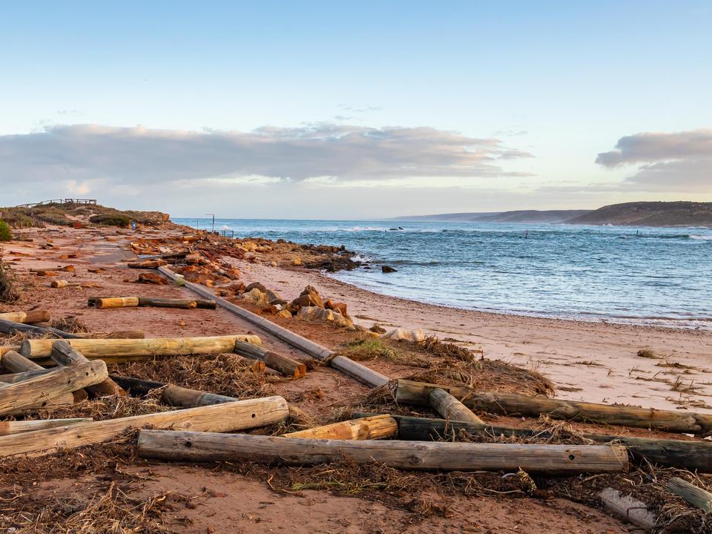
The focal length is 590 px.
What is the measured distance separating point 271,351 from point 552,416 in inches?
140

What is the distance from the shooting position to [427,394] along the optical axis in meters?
5.50

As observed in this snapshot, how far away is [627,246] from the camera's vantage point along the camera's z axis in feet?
187

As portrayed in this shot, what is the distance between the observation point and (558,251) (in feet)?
159

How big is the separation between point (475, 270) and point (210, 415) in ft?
89.6

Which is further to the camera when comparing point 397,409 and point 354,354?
point 354,354

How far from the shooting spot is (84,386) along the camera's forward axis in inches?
200

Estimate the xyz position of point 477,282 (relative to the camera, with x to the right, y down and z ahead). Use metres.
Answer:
(5.02, 0.64, 24.97)

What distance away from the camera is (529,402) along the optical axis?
5600mm

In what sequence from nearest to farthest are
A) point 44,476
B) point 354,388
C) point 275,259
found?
1. point 44,476
2. point 354,388
3. point 275,259

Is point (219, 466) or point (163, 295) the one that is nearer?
point (219, 466)

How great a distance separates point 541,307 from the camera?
17765 millimetres

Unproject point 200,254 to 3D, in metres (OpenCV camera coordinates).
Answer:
(-6.32, -0.49, 23.82)

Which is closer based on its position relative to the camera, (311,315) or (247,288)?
(311,315)

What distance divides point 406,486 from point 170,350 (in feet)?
12.4

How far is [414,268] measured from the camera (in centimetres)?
3159

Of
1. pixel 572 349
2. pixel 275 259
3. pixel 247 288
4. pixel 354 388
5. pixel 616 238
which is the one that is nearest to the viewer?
pixel 354 388

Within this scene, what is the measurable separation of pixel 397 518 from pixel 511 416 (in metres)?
2.38

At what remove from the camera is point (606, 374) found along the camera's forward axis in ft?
29.0

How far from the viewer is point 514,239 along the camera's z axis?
2979 inches

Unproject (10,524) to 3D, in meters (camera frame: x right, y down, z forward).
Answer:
(-1.86, 1.39, 3.11)

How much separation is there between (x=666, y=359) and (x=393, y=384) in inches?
268

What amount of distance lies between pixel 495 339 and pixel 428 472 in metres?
7.87
